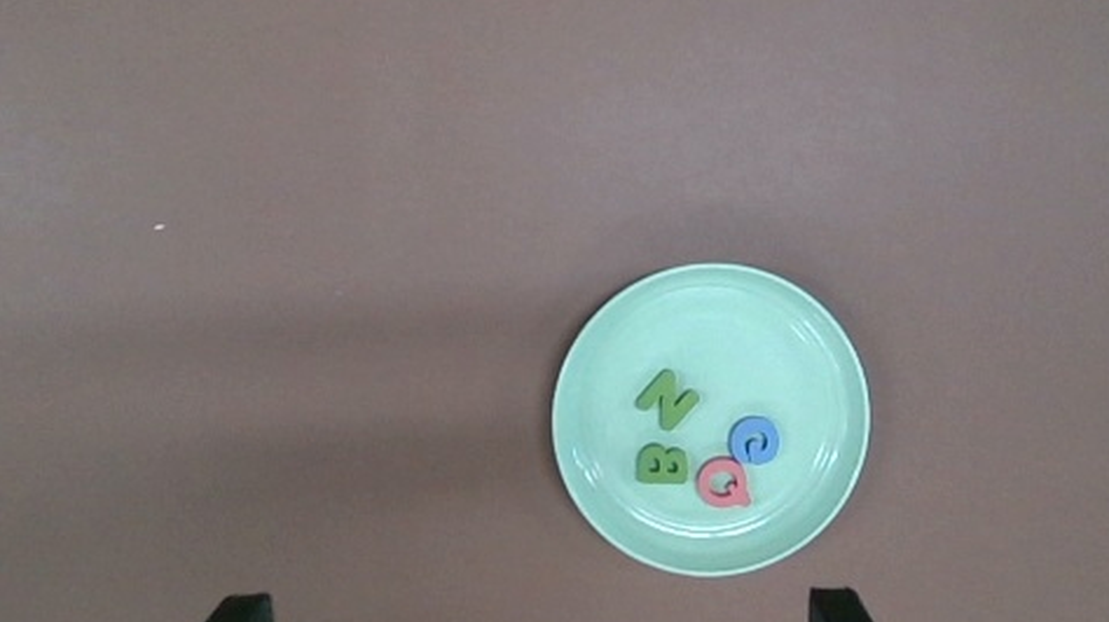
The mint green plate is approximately 19.6 cm in width.
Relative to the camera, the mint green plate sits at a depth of 57.4 cm.
